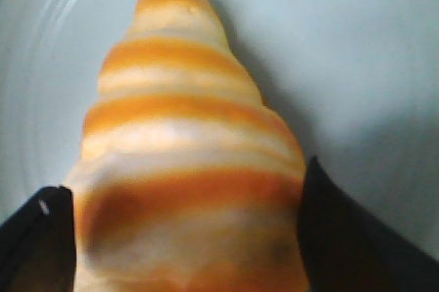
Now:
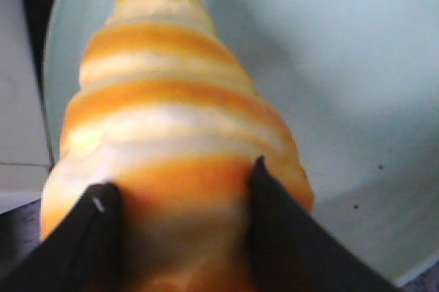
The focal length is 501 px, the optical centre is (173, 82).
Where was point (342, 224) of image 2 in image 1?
hidden
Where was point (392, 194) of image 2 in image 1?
hidden
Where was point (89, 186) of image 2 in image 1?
moved
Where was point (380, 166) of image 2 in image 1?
hidden
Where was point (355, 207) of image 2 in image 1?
hidden
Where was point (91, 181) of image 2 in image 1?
moved
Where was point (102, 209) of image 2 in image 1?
on the gripper
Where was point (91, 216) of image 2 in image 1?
on the gripper
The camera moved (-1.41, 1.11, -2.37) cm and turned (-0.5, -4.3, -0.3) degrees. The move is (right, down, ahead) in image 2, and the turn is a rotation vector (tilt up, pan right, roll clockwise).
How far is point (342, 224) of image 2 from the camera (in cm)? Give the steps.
Match in image 1: hidden, so can't triangulate
Estimated depth: about 18.3 cm
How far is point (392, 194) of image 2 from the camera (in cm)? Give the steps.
Match in image 1: hidden, so can't triangulate
Estimated depth: about 17.5 cm
